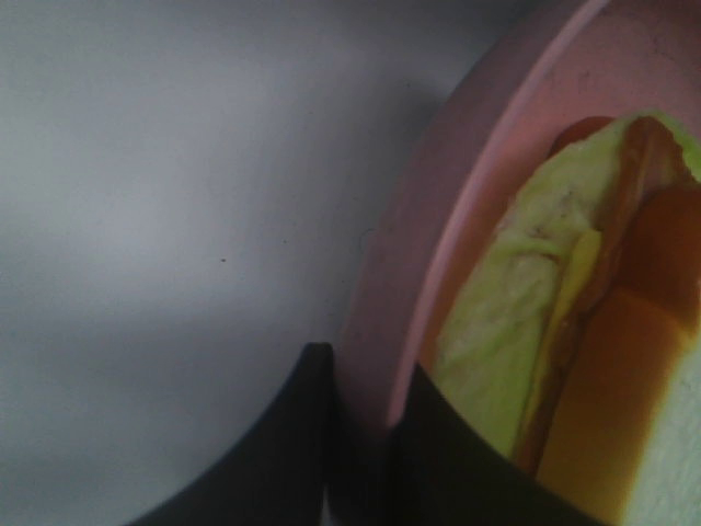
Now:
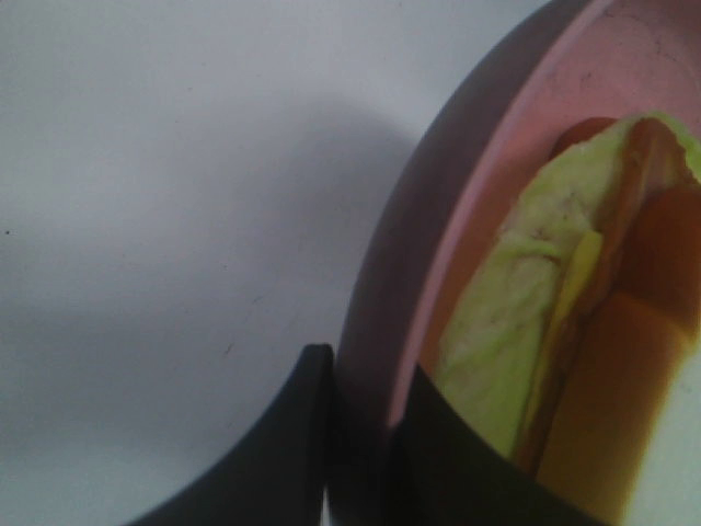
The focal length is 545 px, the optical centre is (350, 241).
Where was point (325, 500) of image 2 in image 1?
moved
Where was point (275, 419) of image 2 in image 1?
on the gripper
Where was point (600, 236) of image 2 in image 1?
moved
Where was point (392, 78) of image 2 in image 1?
out of view
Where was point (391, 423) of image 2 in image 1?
on the gripper
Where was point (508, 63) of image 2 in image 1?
on the gripper
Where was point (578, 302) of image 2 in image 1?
moved
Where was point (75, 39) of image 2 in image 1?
out of view
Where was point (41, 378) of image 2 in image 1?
out of view
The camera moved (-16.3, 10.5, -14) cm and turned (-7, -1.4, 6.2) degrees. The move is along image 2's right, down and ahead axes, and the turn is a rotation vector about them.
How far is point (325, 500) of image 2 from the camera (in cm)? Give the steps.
Same point in image 1: it moved, so can't triangulate
Estimated depth ≈ 10.0 cm
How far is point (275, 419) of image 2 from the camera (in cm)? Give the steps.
Same point in image 1: it moves with the camera, so can't triangulate
Estimated depth ≈ 8.5 cm
